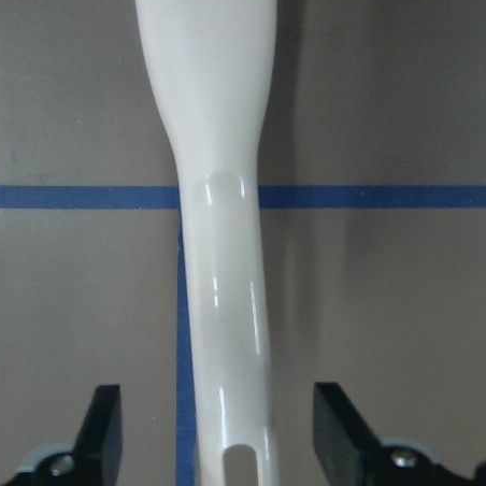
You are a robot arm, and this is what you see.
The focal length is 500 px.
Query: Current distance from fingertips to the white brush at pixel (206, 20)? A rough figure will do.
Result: 12 centimetres
